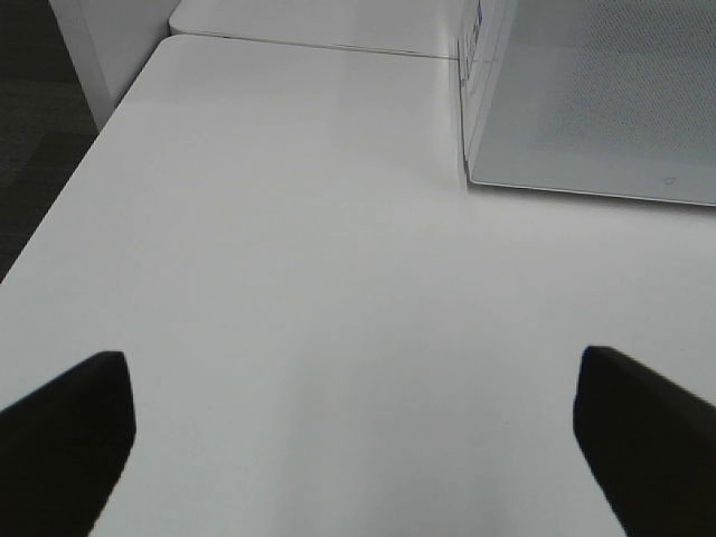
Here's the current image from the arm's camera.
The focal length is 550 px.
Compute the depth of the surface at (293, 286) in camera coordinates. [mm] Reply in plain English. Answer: From the viewpoint of this photo, the surface at (293, 286) is 425mm away.
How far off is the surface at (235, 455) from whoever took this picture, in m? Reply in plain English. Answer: The range from the camera to the surface at (235, 455) is 0.333m.
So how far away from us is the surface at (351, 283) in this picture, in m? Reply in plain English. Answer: The range from the camera to the surface at (351, 283) is 0.431m.
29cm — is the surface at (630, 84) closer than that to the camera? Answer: no
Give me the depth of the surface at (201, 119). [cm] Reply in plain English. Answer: The surface at (201, 119) is at a depth of 57.4cm.
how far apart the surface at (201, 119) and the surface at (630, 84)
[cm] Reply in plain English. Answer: The distance from the surface at (201, 119) to the surface at (630, 84) is 39.8cm.
